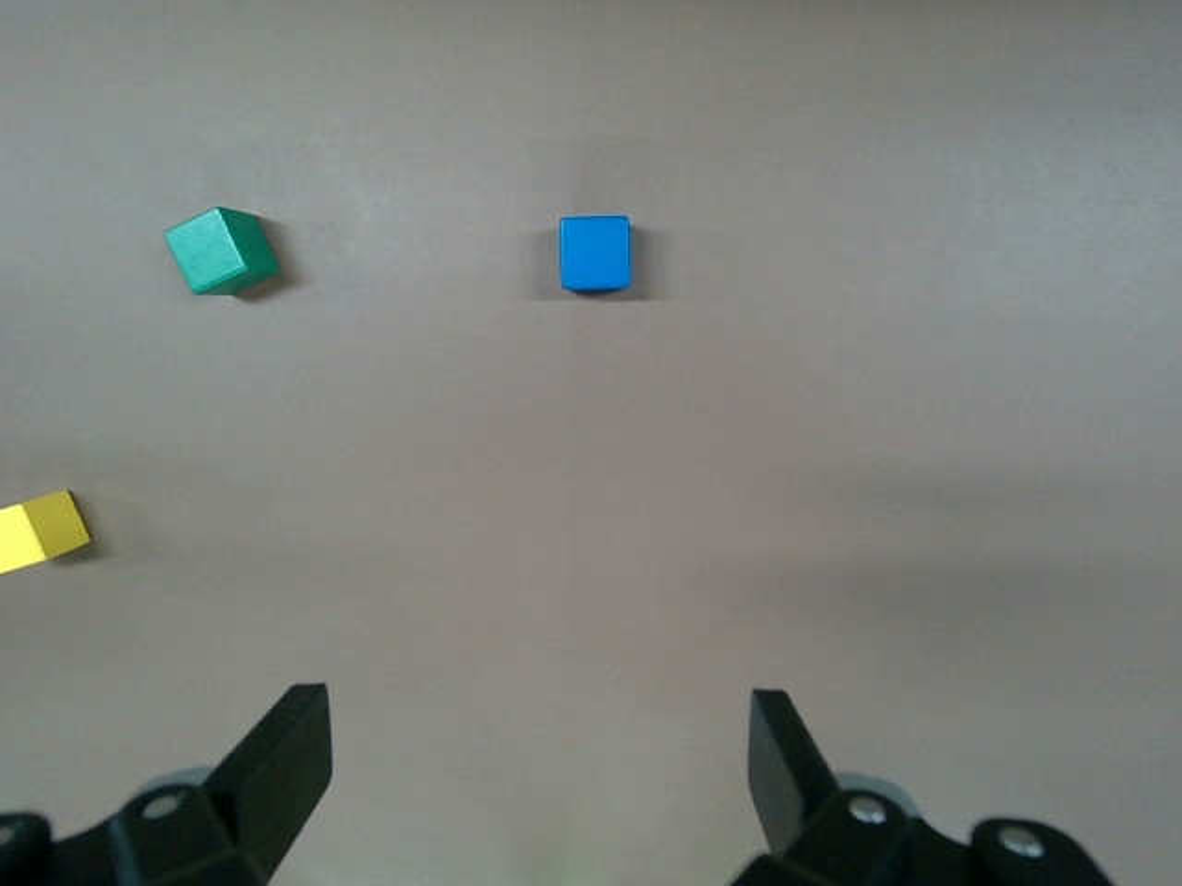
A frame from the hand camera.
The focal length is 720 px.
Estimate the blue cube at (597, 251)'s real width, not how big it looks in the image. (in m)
0.052m
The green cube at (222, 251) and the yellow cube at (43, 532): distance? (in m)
0.291m
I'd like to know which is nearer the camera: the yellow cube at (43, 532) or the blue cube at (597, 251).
the blue cube
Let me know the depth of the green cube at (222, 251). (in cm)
52.0cm
